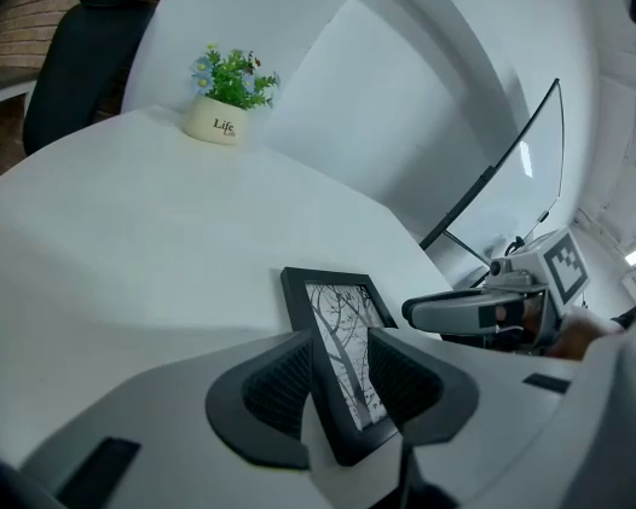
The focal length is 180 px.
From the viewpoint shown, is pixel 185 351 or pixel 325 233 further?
pixel 325 233

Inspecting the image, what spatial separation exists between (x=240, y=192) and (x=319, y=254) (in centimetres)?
13.6

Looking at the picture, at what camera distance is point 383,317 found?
184 mm

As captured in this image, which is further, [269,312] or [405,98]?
[405,98]

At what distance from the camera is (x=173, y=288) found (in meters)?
0.11

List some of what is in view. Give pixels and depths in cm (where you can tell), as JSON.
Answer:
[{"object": "black office chair", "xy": [84, 19]}, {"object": "small potted plant", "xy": [220, 120], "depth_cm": 26.7}]

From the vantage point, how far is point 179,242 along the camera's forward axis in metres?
0.14

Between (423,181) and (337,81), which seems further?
(423,181)

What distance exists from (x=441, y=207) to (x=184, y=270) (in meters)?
1.20

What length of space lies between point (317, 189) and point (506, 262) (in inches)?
14.50

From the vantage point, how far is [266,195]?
26.2 cm

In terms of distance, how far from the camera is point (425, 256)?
47.2 cm

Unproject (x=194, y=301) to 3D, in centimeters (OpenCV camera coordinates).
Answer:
(-8.5, 3.3, 11.5)

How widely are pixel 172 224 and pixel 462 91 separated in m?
1.05

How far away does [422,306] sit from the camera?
0.501 feet

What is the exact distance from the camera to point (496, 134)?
0.60m

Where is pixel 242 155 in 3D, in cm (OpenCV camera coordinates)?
(-15.4, -19.2, 32.4)

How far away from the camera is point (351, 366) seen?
131 mm
